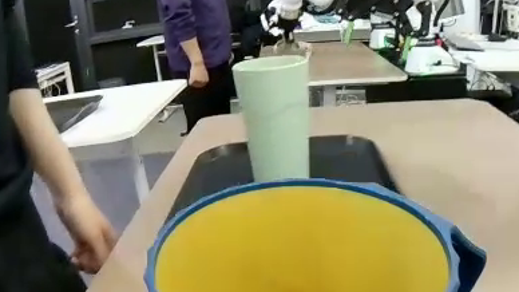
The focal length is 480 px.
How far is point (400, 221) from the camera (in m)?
0.129
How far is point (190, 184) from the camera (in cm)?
62.8
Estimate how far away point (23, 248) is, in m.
0.426
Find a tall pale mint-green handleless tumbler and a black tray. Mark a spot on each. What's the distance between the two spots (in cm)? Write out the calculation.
Tall pale mint-green handleless tumbler: pixel (272, 85), depth ≈ 52.0 cm
Black tray: pixel (347, 158), depth ≈ 68.0 cm
Difference in the image plane ≈ 11.9 cm
Depth difference = 68.0 − 52.0 = 16.0 cm
Straight-line distance = √(difference in the image plane² + depth difference²) = √(11.9² + 16.0²) = 19.9 cm
